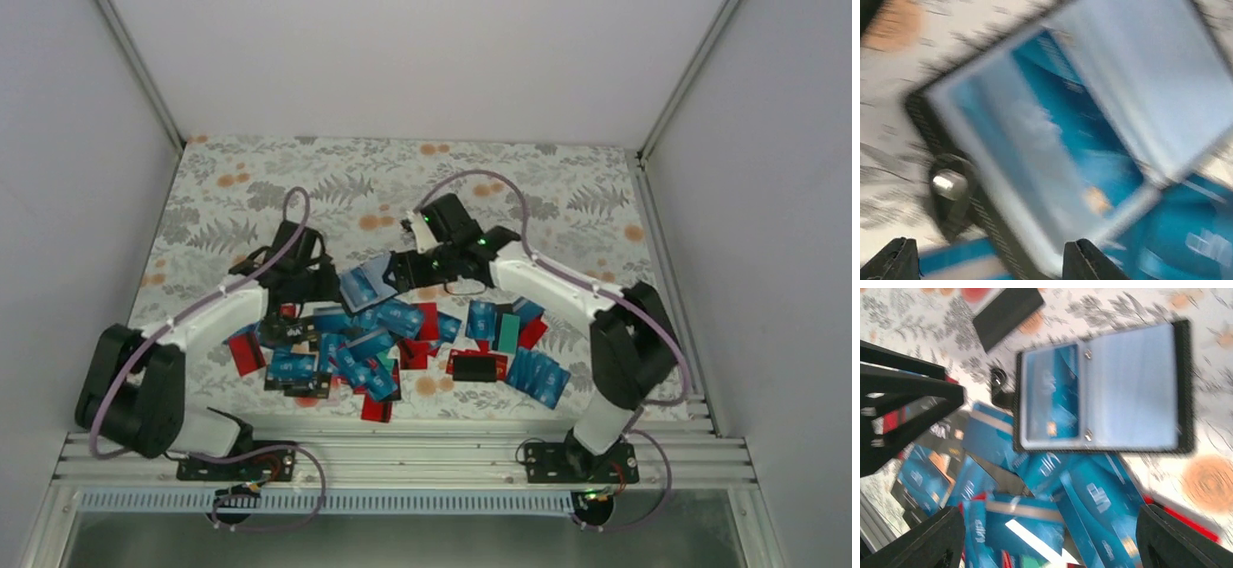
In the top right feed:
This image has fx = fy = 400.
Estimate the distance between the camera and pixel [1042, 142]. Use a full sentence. The depth at pixel [1042, 142] is 169 millimeters.
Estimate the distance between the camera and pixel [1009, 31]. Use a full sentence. The depth at pixel [1009, 31] is 177 millimeters.
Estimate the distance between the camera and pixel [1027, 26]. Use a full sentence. The depth at pixel [1027, 26] is 176 millimeters.
